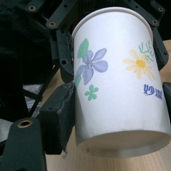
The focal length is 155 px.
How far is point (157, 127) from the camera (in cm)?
7.0
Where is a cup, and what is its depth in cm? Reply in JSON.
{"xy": [118, 78], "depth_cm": 7.4}
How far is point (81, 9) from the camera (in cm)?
15.9
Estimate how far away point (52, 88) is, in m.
0.395
